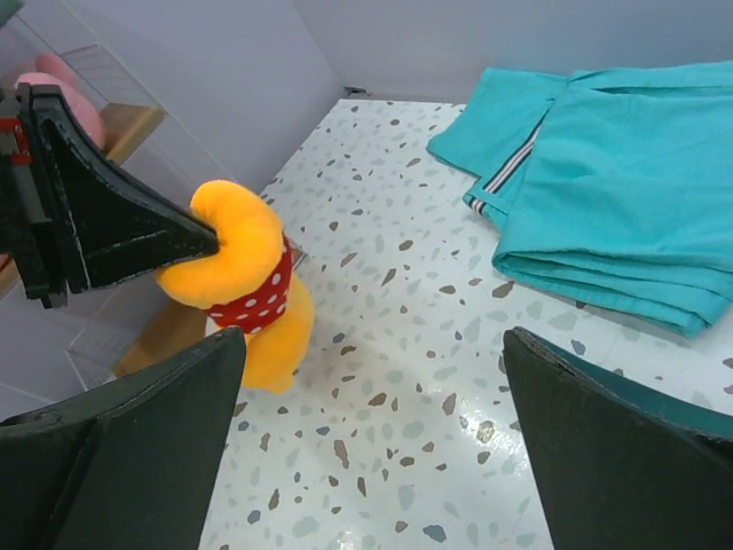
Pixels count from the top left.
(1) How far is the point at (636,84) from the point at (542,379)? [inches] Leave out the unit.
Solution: 17.0
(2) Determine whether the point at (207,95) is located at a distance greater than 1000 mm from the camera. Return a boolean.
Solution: False
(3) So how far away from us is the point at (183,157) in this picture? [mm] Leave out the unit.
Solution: 684
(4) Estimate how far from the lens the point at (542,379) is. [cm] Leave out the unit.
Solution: 11.5
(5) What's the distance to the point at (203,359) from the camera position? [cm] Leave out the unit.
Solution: 11.5
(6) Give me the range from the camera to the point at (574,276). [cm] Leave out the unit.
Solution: 38.4
